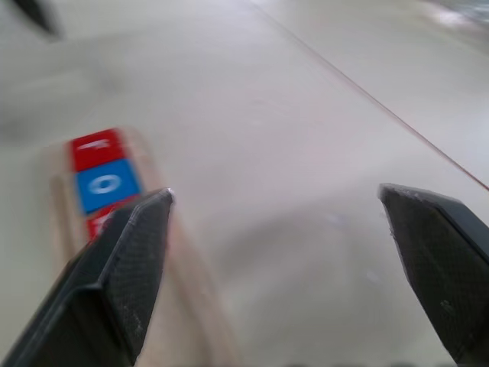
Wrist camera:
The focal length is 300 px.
width of the block at (105, 183) in scene = 1.2 inches
camera depth of the block at (105, 183) = 6.6 inches
